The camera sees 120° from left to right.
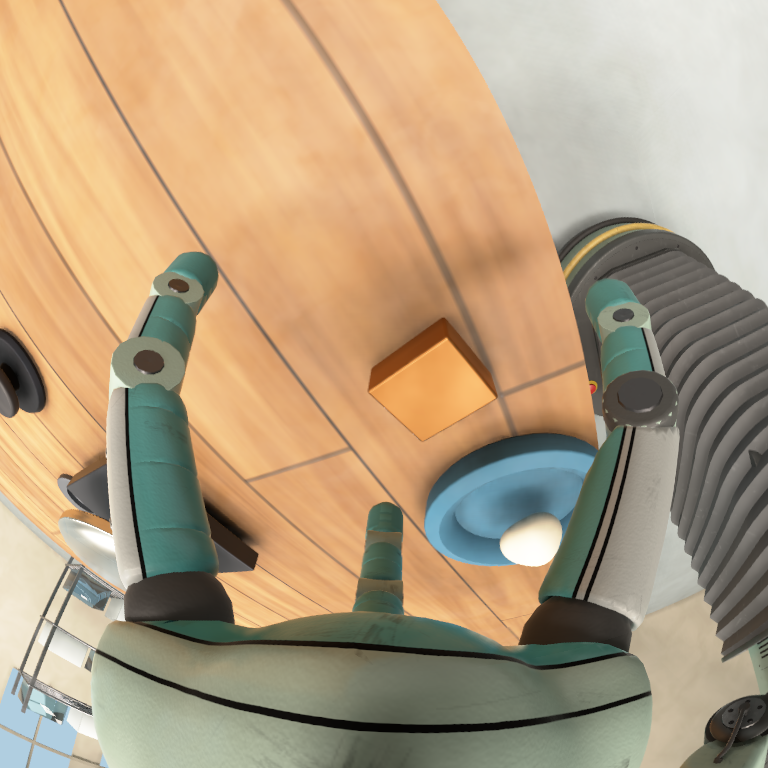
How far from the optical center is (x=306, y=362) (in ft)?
0.725

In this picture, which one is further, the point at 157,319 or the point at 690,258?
the point at 690,258

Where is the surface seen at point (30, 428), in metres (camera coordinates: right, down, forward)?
(-0.432, 0.054, 0.298)

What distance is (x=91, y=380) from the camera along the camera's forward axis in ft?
0.798

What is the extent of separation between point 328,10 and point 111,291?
0.703ft

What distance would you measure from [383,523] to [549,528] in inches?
5.67

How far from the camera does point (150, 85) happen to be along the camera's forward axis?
12.2cm

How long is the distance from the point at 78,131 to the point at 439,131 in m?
0.218

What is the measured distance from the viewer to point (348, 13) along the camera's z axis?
10.7 cm

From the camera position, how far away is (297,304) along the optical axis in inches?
7.83

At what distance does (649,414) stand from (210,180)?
208 millimetres

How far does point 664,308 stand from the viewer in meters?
0.506

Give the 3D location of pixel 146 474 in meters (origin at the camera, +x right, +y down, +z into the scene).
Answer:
(-0.040, 0.015, 0.052)

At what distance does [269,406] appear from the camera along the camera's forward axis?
0.798 ft

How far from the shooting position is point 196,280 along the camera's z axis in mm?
98

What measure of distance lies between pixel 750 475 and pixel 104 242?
0.657m

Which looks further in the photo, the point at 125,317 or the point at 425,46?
the point at 125,317

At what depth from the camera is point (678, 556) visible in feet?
6.480

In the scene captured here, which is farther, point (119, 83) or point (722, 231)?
point (722, 231)

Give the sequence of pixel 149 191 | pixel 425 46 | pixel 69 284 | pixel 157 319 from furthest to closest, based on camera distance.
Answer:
pixel 69 284, pixel 149 191, pixel 425 46, pixel 157 319

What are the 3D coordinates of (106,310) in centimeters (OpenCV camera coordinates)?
(-19.7, -5.2, 20.5)

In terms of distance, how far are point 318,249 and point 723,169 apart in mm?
1341

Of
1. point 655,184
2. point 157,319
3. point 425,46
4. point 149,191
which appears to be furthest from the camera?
point 655,184
